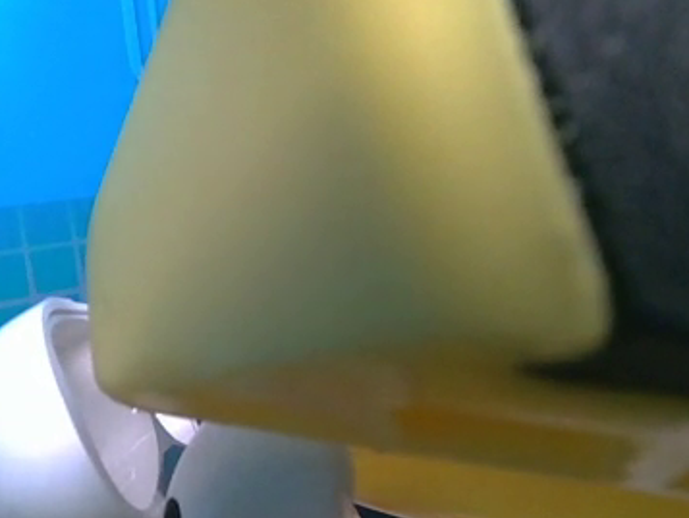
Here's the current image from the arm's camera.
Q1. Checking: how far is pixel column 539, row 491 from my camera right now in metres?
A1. Approximately 0.068 m.

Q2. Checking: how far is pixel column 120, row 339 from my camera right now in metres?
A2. Approximately 0.045 m.

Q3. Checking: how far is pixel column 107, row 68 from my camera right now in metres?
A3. Approximately 0.553 m.

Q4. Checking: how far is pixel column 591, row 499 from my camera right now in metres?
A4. Approximately 0.066 m.

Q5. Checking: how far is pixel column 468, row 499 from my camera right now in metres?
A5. Approximately 0.071 m.

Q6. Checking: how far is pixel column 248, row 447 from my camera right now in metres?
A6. Approximately 0.061 m.

